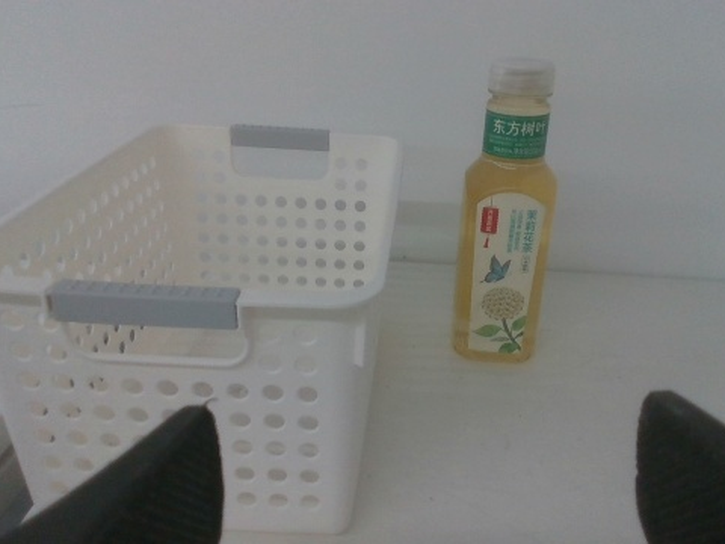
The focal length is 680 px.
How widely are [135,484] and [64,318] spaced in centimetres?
20.9

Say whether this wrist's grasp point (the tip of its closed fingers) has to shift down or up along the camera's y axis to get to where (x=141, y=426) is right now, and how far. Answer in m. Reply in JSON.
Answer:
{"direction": "down", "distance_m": 0.038}

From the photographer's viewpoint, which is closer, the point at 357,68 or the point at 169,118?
the point at 357,68

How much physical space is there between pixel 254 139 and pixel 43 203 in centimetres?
16.4

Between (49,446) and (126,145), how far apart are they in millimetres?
203

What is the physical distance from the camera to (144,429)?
0.306m

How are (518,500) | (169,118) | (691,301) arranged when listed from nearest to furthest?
(518,500) → (691,301) → (169,118)

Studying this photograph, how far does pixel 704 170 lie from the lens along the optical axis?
57.0 cm

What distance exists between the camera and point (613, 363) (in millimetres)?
483

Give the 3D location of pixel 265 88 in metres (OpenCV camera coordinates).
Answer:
(-0.082, -0.156, 0.591)

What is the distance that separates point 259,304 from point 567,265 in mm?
437

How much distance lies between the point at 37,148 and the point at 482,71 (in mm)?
406

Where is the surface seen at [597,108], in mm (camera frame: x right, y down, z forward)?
(196, -137, 561)

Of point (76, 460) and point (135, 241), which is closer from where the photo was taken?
point (76, 460)

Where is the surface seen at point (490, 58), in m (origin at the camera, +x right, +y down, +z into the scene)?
(0.104, -0.175, 0.555)

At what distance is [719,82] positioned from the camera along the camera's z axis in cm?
53.6

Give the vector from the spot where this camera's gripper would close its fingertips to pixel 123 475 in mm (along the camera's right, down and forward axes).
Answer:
(-44, -3, -26)

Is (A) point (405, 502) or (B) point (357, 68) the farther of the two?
(B) point (357, 68)

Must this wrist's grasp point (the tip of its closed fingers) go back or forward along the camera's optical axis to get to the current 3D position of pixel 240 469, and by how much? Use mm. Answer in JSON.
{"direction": "forward", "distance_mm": 200}

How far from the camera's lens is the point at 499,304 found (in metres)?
0.450

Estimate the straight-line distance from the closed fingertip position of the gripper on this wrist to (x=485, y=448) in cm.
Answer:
30.2

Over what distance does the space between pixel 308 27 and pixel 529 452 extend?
374 millimetres

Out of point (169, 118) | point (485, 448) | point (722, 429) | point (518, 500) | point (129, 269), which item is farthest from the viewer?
point (169, 118)

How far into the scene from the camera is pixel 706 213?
58.7 cm

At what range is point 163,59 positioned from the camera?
23.29 inches

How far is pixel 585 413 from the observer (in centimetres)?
43.3

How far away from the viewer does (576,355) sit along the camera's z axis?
49.4 cm
